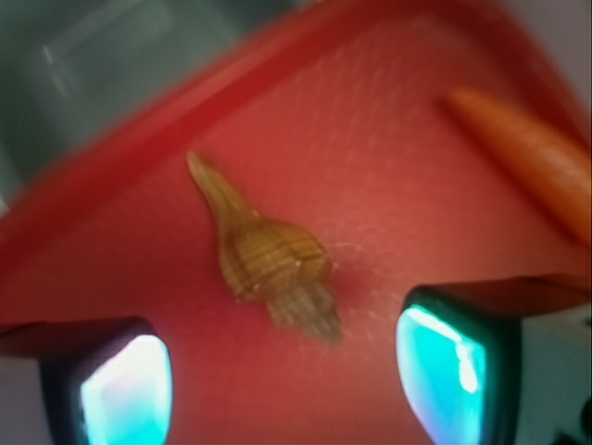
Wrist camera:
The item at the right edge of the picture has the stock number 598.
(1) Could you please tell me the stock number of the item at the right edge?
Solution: Its stock number is 598.
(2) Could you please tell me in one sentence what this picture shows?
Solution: A tan, ridged spiral shell lies on a red surface with a raised rim, with an orange tapered object to the right and two gripper fingers with shiny, bluish-green pads at the bottom.
(3) How much more remote from the camera is the point at <55, 50> than the point at <274, 204>?
Solution: approximately 2.2 centimeters
(4) Hey, which is nearer the camera, the shell at <269, 260> or the point at <466, 105>?
Solution: the shell at <269, 260>
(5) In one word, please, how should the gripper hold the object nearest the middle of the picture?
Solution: Gently
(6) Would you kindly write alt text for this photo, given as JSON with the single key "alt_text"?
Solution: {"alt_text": "A tan spiral shell on a red surface, with an orange tapered object to the right and two gripper fingers in the foreground."}
